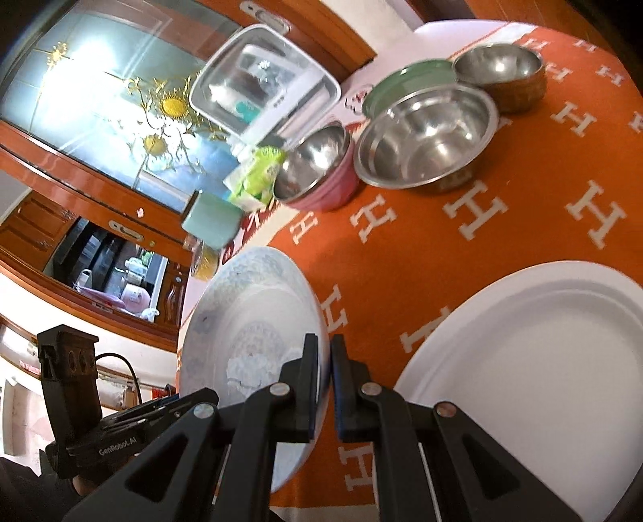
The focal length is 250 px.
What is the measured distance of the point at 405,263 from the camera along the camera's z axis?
199mm

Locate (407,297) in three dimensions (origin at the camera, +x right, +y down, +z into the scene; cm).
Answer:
(6.7, 1.6, 18.6)

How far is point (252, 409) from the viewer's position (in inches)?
2.55

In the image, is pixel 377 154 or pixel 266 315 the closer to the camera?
pixel 266 315

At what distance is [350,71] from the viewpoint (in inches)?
19.23

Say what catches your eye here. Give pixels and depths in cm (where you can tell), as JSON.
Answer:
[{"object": "white plate", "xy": [535, 362]}, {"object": "small steel bowl", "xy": [501, 72]}, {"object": "pink bowl", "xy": [322, 168]}, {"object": "big steel bowl", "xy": [426, 136], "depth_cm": 21.7}]

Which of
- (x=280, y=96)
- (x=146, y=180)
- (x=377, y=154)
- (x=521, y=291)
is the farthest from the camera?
(x=146, y=180)

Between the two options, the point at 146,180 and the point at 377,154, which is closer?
the point at 377,154

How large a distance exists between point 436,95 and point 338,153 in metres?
0.128

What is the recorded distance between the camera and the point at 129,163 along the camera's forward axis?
52.1 cm

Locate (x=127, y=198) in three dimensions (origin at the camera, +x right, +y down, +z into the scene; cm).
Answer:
(-63.1, -25.3, 58.0)

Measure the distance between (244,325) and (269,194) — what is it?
34.6 centimetres

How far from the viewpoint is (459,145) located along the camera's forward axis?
0.625 feet

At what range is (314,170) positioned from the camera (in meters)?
0.294

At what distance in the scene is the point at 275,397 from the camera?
0.071 metres

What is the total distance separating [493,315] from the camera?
0.120 metres

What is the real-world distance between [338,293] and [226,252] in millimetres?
377

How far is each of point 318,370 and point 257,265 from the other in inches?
3.73
